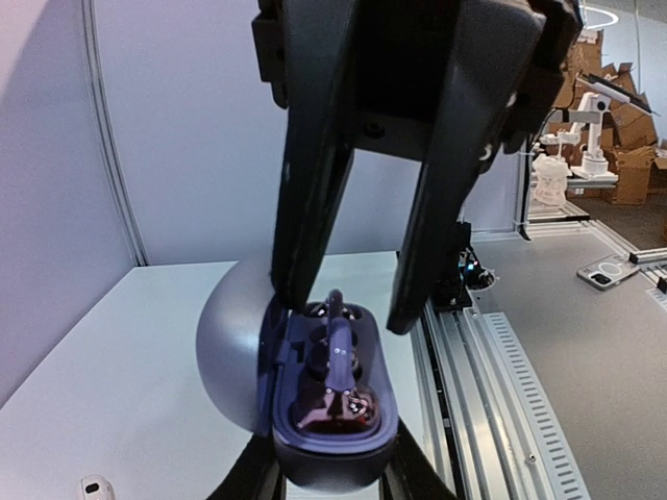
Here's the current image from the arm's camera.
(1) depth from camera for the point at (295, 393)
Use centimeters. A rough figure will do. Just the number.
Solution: 7
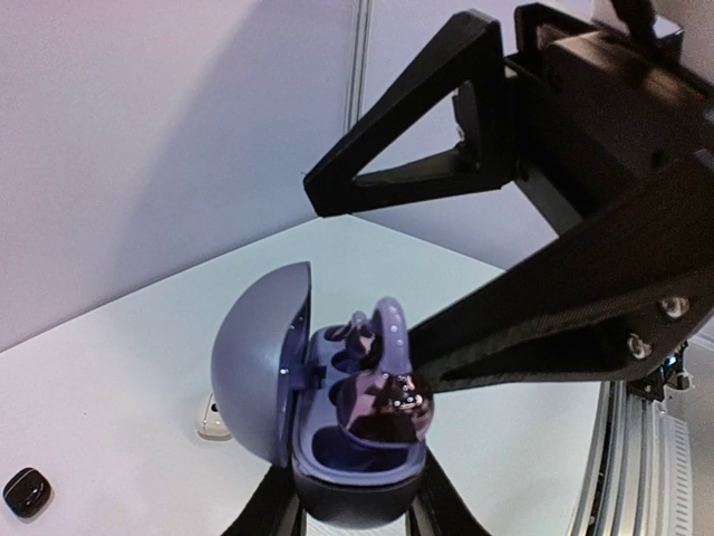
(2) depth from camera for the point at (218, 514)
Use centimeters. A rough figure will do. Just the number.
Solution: 28
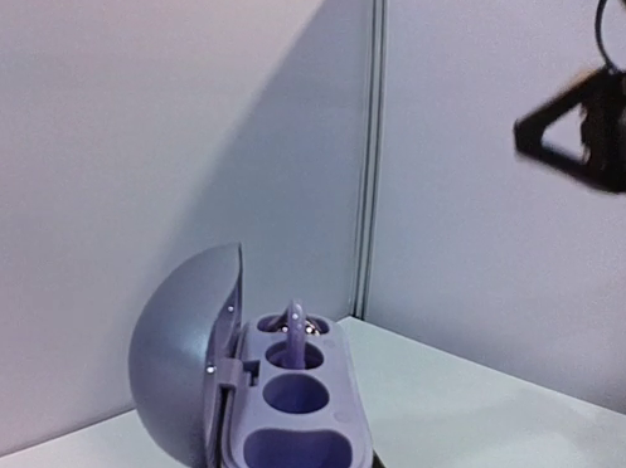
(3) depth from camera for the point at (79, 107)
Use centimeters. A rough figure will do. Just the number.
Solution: 45
